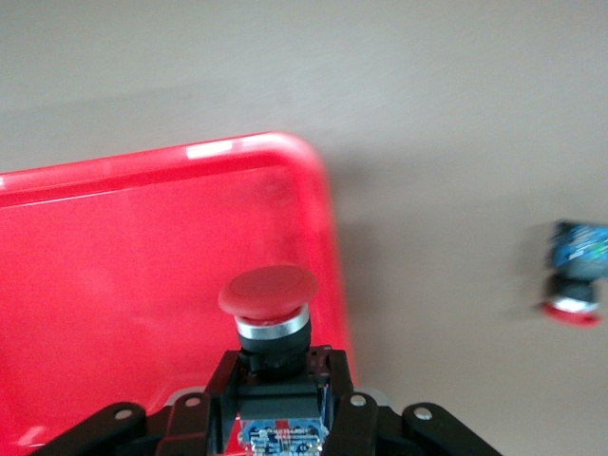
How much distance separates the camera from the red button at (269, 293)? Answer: The red button at (269, 293) sits 5.6 in from the camera.
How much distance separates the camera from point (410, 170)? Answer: Point (410, 170) sits 10.9 in from the camera.
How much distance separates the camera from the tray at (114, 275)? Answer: The tray at (114, 275) sits 11.6 in from the camera.
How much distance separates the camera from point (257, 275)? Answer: Point (257, 275) sits 6.1 in from the camera.
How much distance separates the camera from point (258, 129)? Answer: Point (258, 129) sits 10.6 in from the camera.
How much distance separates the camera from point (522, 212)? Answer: Point (522, 212) sits 11.3 in from the camera.
